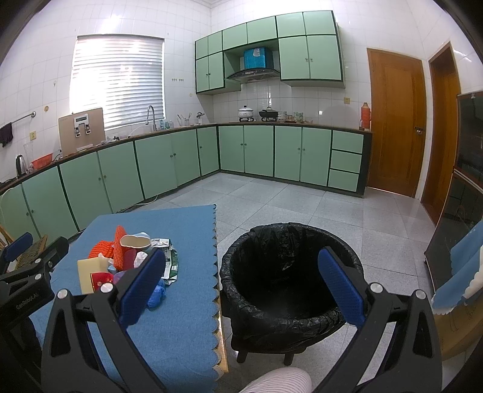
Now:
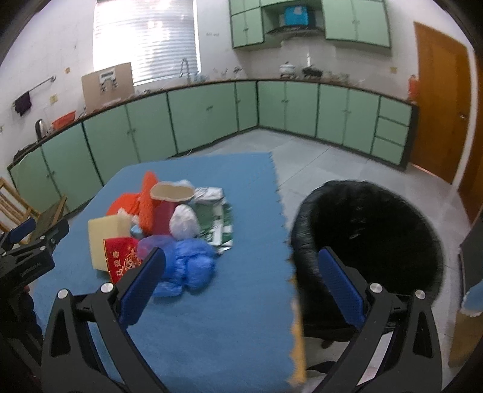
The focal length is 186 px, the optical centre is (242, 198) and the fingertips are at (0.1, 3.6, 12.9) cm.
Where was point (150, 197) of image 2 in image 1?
[120, 245]
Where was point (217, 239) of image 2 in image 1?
[167, 275]
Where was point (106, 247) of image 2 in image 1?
[92, 279]
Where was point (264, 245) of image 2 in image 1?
[199, 278]
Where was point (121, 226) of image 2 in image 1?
[101, 265]
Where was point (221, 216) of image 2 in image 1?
[170, 258]
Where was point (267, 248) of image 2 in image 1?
[201, 280]
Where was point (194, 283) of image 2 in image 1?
[151, 303]
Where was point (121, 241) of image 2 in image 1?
[102, 275]
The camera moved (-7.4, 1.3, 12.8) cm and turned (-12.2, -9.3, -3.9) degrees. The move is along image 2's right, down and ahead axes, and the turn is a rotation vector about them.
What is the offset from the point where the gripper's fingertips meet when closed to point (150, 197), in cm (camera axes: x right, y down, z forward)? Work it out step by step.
Same point in image 1: (120, 245)
Lens distortion: too large to triangulate
Estimated depth ≈ 29.8 cm
Right of the camera ≈ -16.3 cm
Down from the camera ≈ -0.1 cm
From the fingertips = (right, down, depth) - fingertips = (-16.3, -0.1, 29.8) - (0.1, 3.6, 12.9) = (-16.4, -3.7, 16.9) cm
Between the fingers? no
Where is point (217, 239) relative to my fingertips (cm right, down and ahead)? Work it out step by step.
Same point in image 1: (167, 275)
Lens distortion: too large to triangulate
Estimated depth ≈ 29.1 cm
Right of the camera ≈ -4.1 cm
Down from the camera ≈ 6.7 cm
From the fingertips = (right, down, depth) - fingertips = (-4.1, 6.7, 29.1) - (0.1, 3.6, 12.9) = (-4.2, 3.1, 16.2) cm
Between the fingers? no
